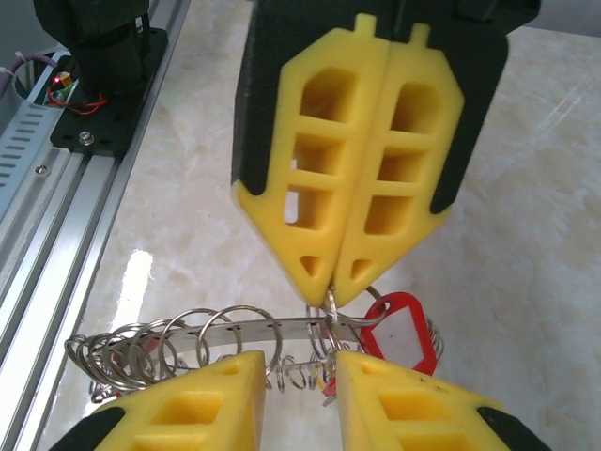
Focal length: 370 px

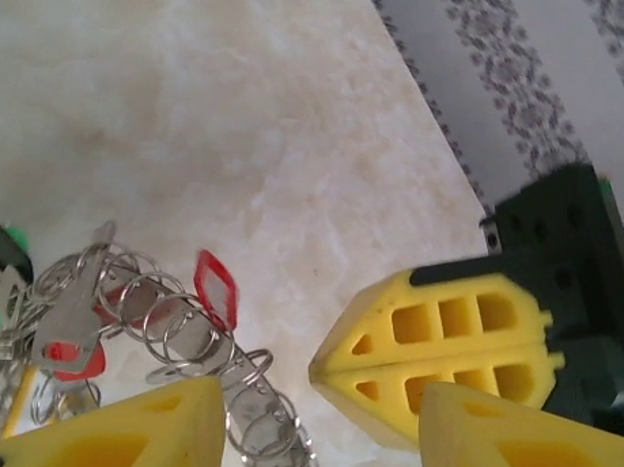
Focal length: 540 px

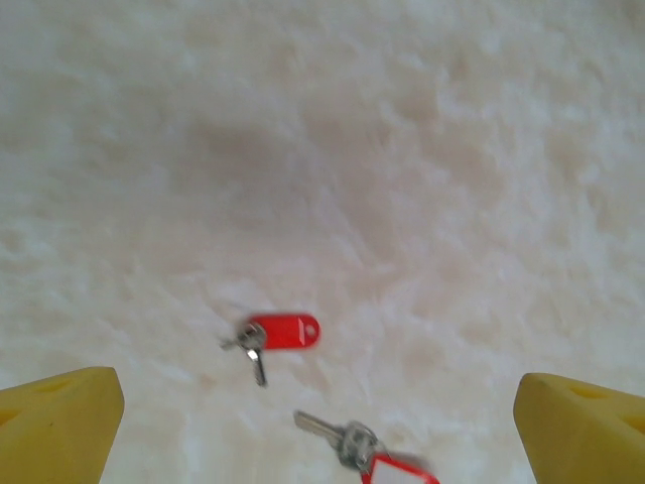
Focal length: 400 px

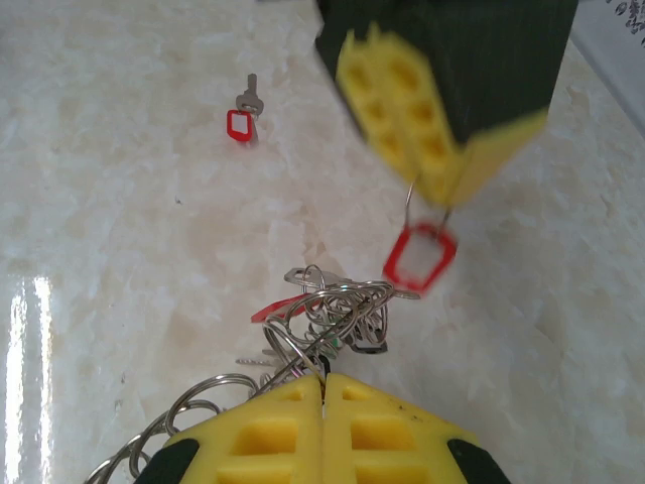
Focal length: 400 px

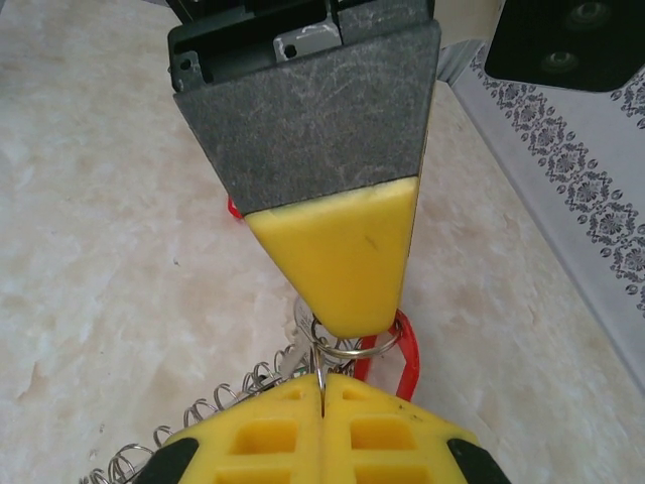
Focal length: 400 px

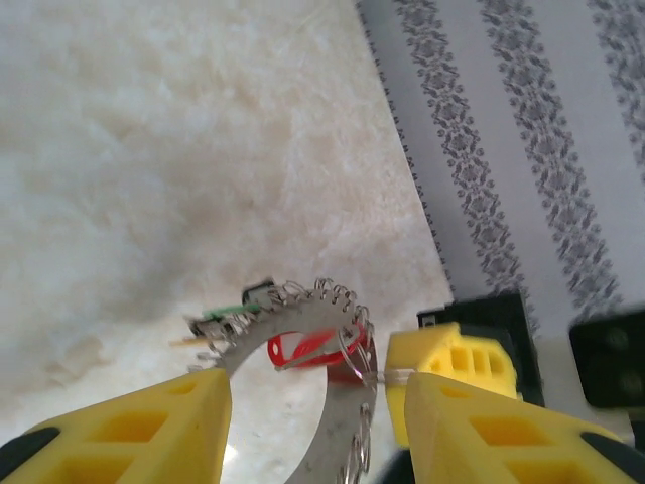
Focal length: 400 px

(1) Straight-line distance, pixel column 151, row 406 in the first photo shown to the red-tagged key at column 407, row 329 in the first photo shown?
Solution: around 0.077m
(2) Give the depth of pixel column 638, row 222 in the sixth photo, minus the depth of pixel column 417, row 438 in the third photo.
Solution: 0.343m
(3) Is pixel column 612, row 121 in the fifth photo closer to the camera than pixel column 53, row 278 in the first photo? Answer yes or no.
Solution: no
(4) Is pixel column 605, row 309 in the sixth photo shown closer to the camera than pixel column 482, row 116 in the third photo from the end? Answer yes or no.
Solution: no
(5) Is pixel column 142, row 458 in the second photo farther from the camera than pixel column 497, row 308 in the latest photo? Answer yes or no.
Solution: no
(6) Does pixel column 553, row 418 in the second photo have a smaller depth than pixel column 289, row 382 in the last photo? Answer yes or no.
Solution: yes
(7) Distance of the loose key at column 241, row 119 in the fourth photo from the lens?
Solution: around 0.358m
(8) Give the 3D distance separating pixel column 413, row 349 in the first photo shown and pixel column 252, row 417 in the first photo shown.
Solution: around 0.062m
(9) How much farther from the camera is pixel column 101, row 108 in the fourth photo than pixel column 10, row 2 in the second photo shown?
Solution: 0.047m
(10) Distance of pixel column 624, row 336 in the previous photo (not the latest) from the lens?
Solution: around 0.524m
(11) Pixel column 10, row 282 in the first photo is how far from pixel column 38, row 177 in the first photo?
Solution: around 0.103m
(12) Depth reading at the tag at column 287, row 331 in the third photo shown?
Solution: around 0.250m
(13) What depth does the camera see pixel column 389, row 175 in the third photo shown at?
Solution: around 0.293m
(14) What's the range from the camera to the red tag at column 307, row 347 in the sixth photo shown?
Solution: around 0.187m
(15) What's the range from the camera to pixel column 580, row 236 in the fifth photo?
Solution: around 0.592m
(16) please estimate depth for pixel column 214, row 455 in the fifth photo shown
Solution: around 0.060m
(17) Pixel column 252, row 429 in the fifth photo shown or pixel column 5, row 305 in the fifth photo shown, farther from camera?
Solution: pixel column 5, row 305 in the fifth photo shown
